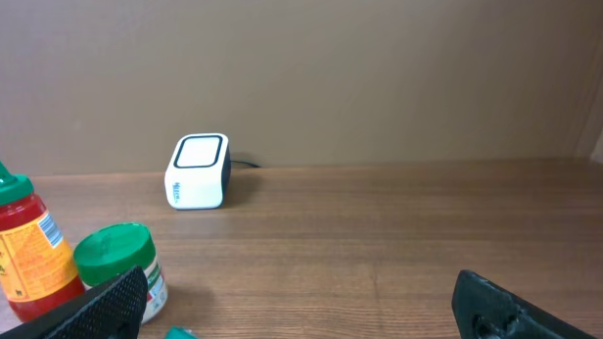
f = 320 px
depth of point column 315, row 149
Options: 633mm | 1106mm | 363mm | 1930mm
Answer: 633mm
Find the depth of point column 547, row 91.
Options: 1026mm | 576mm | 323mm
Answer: 576mm
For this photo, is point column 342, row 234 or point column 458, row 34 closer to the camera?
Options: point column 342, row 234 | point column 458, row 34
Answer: point column 342, row 234
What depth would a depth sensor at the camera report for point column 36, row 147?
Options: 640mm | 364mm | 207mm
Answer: 640mm
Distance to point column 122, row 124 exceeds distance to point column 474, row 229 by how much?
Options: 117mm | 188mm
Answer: 188mm
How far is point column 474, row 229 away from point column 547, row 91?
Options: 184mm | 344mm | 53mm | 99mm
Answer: 344mm
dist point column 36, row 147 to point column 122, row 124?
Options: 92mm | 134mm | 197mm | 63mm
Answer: 197mm
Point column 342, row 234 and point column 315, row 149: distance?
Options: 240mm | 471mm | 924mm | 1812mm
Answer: 240mm
